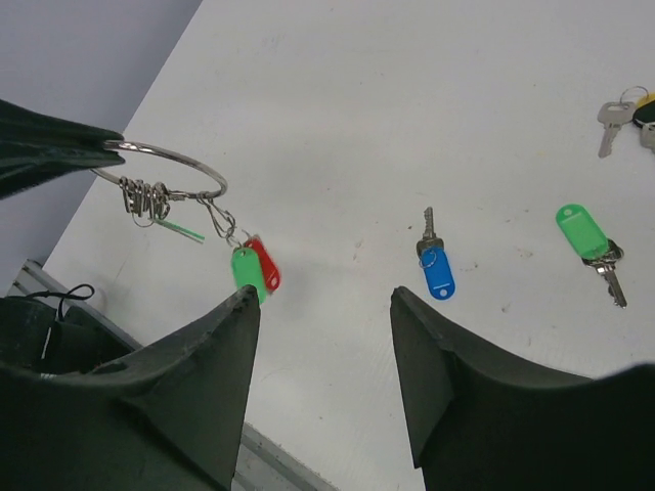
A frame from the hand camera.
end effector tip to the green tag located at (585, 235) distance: 253 millimetres
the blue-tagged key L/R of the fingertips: right
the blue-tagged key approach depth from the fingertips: 134 millimetres
